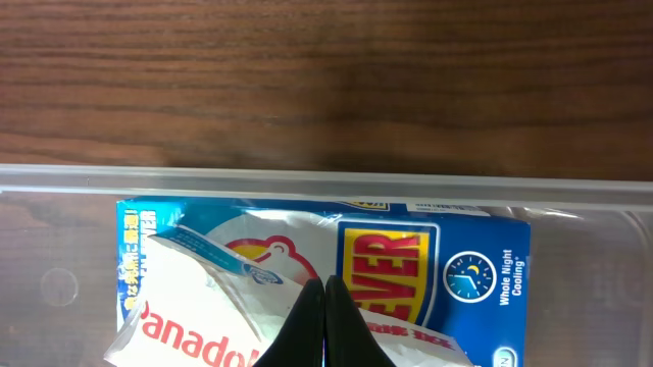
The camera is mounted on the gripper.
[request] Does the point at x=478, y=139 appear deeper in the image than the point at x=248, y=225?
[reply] yes
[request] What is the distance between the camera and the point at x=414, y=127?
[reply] 6.4 inches
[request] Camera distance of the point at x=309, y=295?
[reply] 3.1 inches
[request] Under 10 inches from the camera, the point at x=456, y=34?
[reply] yes
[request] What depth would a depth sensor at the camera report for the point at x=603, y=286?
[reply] 6.4 inches
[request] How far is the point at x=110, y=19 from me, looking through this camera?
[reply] 6.6 inches
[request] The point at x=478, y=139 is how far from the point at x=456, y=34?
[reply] 2.0 inches
